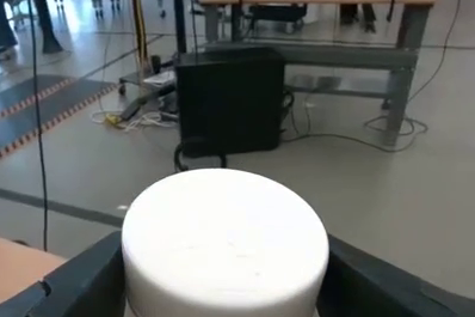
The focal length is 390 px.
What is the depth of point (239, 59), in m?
1.993
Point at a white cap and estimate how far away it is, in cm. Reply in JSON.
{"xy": [227, 244], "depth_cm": 8.8}
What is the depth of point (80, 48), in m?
4.356
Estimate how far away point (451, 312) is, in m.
0.062
